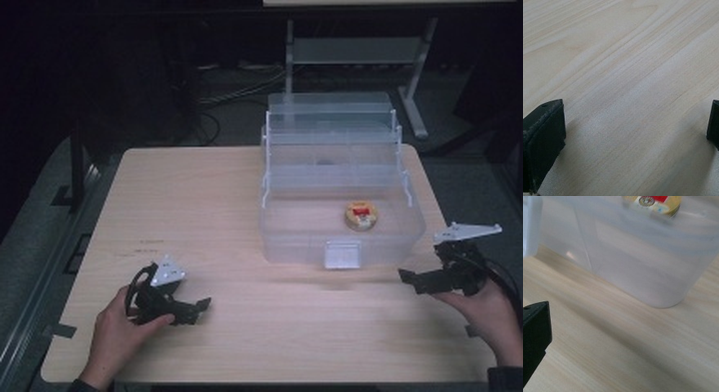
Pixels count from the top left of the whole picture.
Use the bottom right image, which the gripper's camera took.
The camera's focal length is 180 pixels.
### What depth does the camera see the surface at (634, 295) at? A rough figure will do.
around 7 inches

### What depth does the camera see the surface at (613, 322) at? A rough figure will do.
around 7 inches

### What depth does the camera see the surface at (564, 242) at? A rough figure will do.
around 8 inches

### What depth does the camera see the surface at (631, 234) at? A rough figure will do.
around 9 inches

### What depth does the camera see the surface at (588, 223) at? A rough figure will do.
around 9 inches

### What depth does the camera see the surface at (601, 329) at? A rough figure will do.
around 7 inches

